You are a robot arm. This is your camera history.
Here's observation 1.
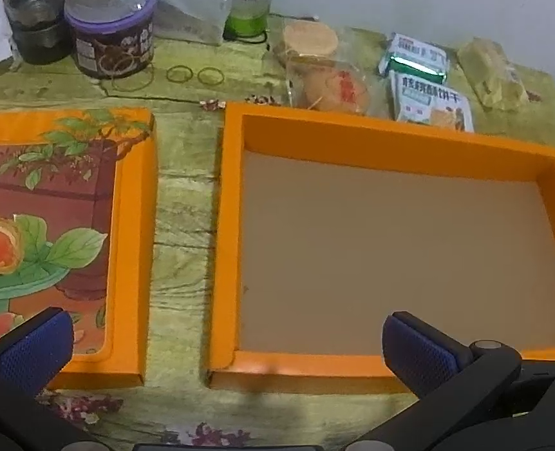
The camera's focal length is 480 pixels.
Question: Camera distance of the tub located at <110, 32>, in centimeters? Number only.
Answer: 44.5

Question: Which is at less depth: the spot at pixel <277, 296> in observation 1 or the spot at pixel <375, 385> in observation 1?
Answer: spot at pixel <375, 385> in observation 1

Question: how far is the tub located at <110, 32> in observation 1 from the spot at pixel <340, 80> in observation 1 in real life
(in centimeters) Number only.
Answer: 24.4

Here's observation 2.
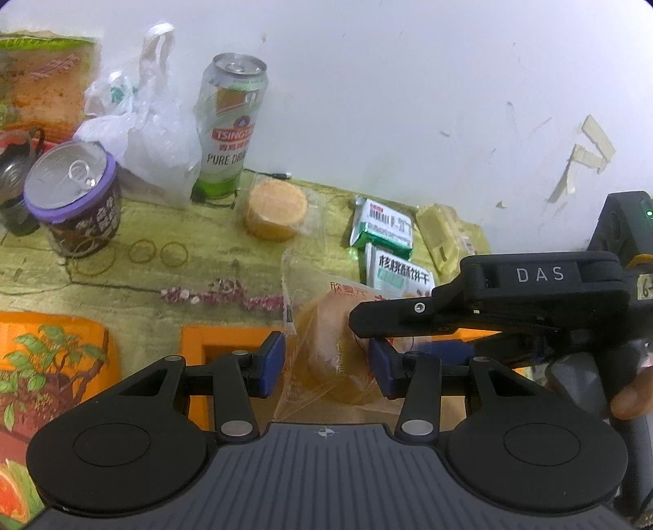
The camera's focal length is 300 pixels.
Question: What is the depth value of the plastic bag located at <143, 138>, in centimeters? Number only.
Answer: 21.0

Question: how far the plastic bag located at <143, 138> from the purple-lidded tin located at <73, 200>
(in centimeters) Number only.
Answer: 8.2

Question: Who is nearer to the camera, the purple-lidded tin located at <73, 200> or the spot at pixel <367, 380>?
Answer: spot at pixel <367, 380>

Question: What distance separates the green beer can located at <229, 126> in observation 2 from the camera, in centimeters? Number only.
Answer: 25.8

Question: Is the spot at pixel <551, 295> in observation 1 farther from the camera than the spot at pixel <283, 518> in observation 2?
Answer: Yes.

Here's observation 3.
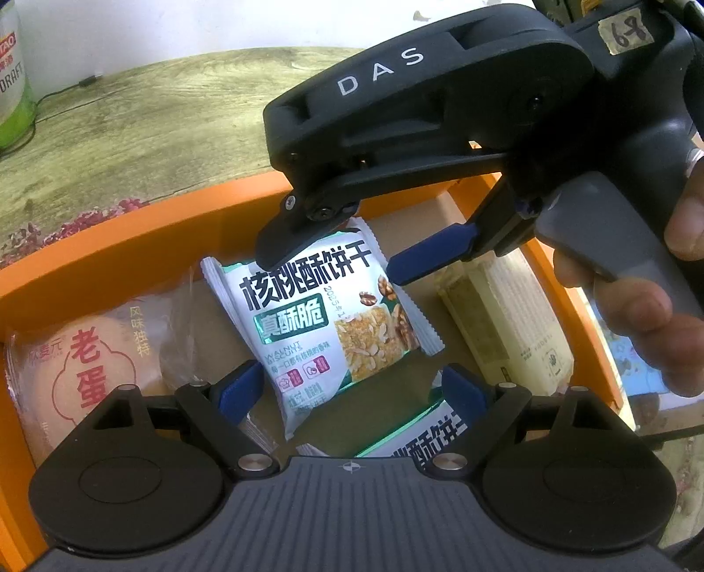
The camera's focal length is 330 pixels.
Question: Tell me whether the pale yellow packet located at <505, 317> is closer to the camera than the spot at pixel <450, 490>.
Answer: No.

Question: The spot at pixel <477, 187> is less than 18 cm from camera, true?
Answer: No.

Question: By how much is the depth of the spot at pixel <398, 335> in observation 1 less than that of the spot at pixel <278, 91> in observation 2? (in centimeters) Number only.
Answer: 16.2

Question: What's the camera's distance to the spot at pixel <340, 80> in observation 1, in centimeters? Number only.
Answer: 49.0

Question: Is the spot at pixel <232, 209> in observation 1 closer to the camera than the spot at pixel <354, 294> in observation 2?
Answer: No.

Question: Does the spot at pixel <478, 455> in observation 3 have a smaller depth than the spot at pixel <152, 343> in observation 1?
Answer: Yes.

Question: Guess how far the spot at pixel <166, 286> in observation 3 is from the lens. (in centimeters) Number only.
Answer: 16.9

